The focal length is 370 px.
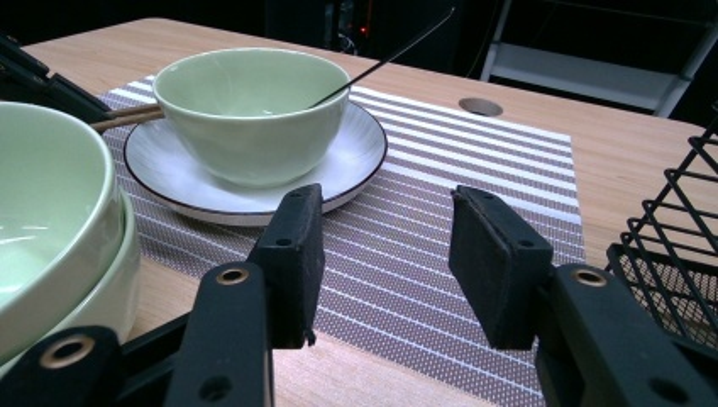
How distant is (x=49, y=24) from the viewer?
3.353 ft

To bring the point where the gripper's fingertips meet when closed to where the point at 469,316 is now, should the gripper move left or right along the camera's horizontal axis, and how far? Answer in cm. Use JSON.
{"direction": "right", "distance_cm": 5.1}

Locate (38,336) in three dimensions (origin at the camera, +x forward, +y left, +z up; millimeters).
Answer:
(101, 88, -37)

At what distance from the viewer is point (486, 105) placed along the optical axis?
16.34 inches

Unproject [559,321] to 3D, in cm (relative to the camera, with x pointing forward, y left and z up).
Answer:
(6.6, -3.7, -2.1)

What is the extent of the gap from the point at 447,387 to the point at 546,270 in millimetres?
114

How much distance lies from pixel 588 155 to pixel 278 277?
0.36 metres

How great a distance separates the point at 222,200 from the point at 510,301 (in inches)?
8.08

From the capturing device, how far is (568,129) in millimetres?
383

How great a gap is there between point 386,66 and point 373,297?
37.8cm

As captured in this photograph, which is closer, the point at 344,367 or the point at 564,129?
the point at 344,367

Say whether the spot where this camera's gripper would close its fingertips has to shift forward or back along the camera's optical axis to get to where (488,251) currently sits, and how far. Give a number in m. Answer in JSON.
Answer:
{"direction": "back", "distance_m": 0.030}

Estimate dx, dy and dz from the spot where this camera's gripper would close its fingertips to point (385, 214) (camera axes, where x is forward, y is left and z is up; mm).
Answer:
(141, -10, -1)

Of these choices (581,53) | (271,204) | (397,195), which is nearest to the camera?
(271,204)

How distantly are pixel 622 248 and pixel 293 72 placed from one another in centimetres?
24.6

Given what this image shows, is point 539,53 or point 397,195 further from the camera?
point 539,53

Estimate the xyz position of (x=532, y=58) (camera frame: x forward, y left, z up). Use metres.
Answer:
(1.619, -0.774, 0.641)

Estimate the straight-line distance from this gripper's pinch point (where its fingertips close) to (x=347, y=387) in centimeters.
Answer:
8.9

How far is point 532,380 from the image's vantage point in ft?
0.56

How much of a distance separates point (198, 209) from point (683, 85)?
74.85 inches

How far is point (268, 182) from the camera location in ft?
0.77

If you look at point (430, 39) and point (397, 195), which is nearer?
point (397, 195)

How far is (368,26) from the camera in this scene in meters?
1.91

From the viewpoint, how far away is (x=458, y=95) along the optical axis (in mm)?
432

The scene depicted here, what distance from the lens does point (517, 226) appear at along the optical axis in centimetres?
8.1

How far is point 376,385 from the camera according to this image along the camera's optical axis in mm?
163

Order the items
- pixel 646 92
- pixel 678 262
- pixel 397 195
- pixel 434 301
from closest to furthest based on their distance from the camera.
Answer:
pixel 678 262 → pixel 434 301 → pixel 397 195 → pixel 646 92
